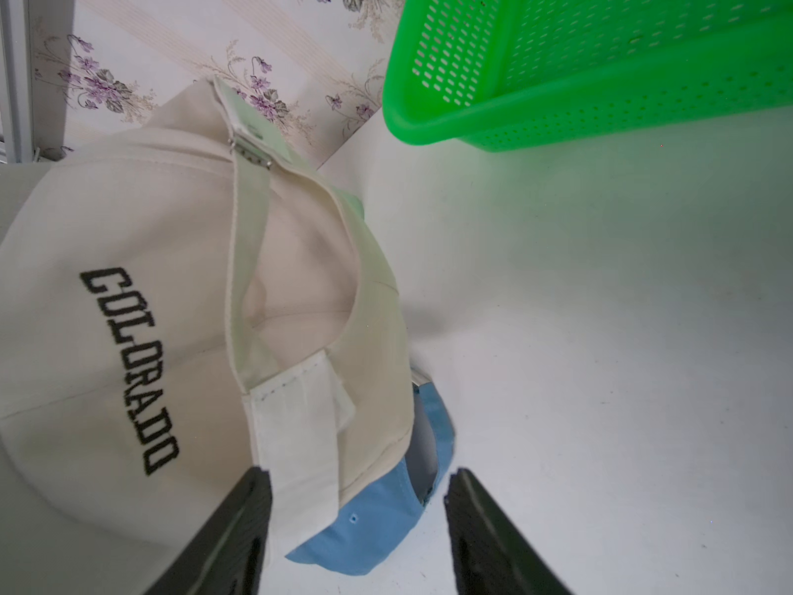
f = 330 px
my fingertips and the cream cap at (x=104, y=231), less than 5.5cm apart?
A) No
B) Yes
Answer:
A
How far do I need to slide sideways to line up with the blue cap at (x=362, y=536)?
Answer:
right 0.6cm
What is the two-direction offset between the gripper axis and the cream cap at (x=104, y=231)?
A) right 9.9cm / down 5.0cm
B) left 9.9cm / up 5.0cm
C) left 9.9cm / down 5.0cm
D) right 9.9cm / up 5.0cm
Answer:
B
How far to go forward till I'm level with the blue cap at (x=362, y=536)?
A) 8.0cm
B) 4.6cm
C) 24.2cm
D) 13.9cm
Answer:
A
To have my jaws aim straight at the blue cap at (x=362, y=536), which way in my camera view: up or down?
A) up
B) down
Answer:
B
